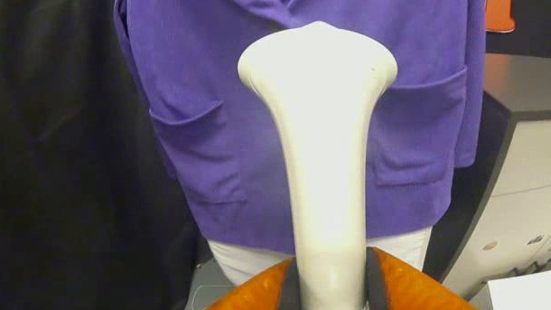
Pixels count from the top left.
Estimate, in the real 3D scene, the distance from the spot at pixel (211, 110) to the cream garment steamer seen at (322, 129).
Looks like 21.5 cm.
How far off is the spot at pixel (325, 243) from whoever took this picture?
Roughly 12.1 cm.
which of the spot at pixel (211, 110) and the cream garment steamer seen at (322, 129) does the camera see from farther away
The spot at pixel (211, 110) is more distant.
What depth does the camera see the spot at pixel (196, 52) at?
I'd estimate 29.6 cm.
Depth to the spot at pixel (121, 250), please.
Depth: 94.1 cm.
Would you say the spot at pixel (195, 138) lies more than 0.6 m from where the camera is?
No.
